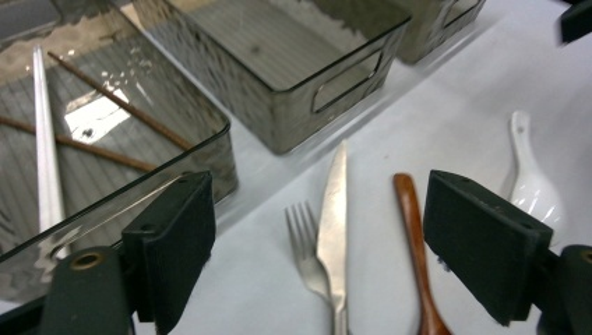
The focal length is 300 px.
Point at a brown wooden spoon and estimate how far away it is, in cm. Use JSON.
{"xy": [409, 204], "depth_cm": 23.6}
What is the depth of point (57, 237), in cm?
15.0
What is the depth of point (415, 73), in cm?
33.3
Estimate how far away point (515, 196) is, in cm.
24.9
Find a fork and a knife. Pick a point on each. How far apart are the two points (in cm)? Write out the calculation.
Fork: pixel (303, 228), depth ≈ 23.2 cm
Knife: pixel (331, 244), depth ≈ 21.2 cm
Offset across the image ≈ 2.1 cm
Depth offset = 23.2 - 21.2 = 2.0 cm
Total distance = sqrt(offset across the image^2 + depth offset^2) = sqrt(2.1^2 + 2.0^2) = 2.9 cm
